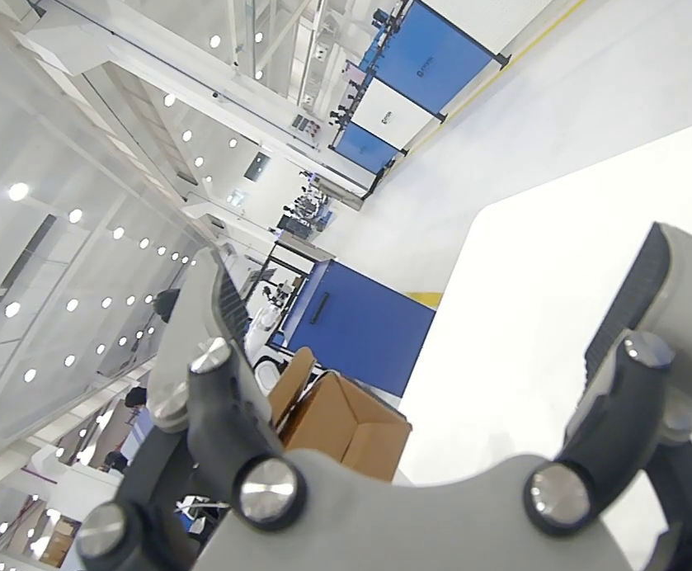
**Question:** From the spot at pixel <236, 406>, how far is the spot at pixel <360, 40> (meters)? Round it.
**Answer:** 6.24 m

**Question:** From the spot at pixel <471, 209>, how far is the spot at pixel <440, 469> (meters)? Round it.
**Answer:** 2.38 m

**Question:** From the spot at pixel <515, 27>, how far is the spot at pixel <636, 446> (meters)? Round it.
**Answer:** 4.19 m

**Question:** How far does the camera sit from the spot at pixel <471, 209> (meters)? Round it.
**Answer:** 2.74 m

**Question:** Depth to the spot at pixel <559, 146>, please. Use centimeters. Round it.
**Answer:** 197 cm

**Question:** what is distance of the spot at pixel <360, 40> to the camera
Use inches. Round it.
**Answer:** 206 in

